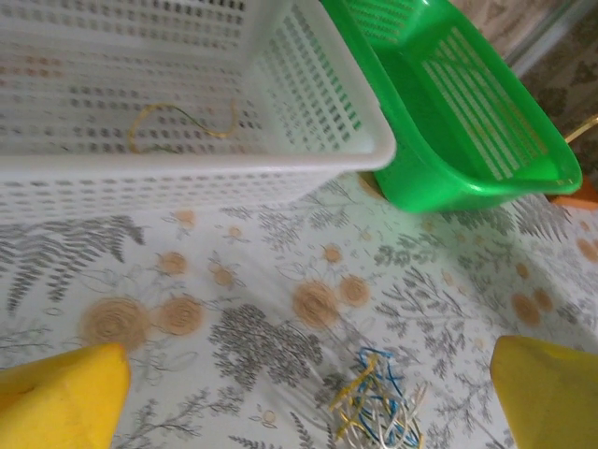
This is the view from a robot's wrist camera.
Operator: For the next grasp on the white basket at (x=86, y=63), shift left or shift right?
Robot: left
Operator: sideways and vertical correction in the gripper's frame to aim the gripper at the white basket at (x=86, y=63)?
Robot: left by 19.7 centimetres, up by 6.1 centimetres
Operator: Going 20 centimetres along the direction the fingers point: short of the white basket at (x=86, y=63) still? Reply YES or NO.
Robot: YES
